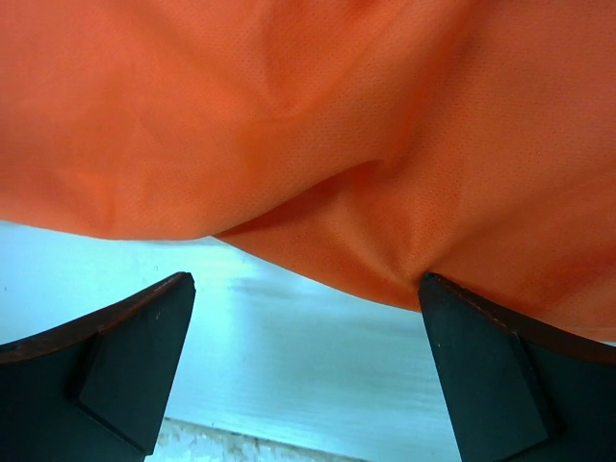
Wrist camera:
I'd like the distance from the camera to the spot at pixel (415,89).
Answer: 12.1 cm
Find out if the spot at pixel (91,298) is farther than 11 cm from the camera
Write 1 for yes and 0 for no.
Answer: 1
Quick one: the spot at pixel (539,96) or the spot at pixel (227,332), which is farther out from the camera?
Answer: the spot at pixel (227,332)
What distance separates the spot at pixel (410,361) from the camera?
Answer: 15.8 cm
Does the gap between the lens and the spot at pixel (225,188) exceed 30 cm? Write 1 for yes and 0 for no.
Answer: 0
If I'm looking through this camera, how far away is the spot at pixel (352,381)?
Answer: 16.8 cm
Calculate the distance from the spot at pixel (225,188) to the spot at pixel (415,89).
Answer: 7.8 cm
